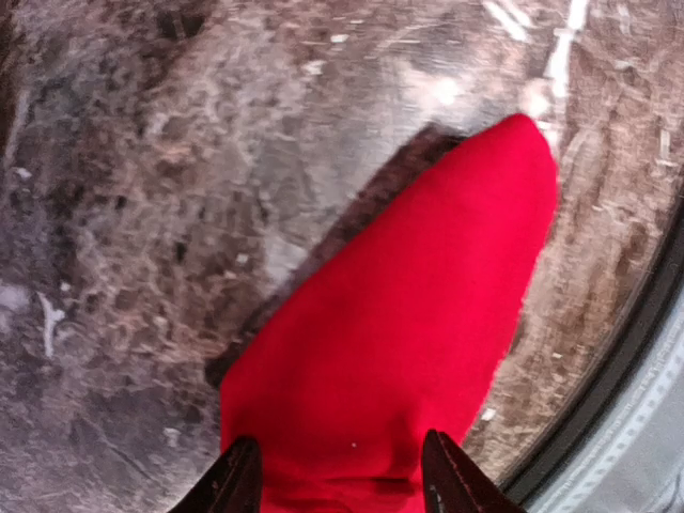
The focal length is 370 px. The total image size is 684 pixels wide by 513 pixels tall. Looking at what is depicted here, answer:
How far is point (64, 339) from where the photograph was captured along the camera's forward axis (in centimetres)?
7.4

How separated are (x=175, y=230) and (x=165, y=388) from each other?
4.2cm

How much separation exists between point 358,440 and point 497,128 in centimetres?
8.8

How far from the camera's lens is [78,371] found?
77 millimetres

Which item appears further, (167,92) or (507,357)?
(507,357)

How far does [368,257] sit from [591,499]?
27.4 centimetres

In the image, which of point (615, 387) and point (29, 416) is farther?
point (615, 387)

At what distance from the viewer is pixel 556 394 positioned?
0.408 ft

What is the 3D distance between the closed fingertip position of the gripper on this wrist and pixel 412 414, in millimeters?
21

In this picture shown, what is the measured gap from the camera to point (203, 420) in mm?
90

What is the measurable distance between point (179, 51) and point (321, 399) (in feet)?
0.282

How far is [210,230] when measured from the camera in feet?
0.250

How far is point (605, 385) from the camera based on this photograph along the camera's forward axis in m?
0.135

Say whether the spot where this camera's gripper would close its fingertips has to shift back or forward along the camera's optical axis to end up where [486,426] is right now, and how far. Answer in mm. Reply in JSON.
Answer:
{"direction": "forward", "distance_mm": 27}

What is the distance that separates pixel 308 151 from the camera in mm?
76

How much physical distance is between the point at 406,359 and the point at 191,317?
0.173ft

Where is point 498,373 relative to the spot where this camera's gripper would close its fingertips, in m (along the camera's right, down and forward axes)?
(0.053, -0.013, 0.019)

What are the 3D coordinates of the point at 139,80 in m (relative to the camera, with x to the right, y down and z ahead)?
(-0.040, -0.037, 0.063)

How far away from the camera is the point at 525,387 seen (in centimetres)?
11.6

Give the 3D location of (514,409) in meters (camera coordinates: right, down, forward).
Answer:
(0.069, 0.057, 0.119)

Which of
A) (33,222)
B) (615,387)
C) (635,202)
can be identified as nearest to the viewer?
(33,222)

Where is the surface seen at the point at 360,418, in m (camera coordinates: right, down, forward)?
(0.007, 0.042, 0.089)

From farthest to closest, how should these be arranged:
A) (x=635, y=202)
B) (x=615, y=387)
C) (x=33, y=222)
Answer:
1. (x=615, y=387)
2. (x=635, y=202)
3. (x=33, y=222)

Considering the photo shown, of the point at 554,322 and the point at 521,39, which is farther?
the point at 554,322

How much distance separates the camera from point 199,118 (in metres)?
0.069

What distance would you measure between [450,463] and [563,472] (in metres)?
0.149

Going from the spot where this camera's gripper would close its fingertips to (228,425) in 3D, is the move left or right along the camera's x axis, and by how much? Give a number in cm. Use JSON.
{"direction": "left", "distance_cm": 2.9}
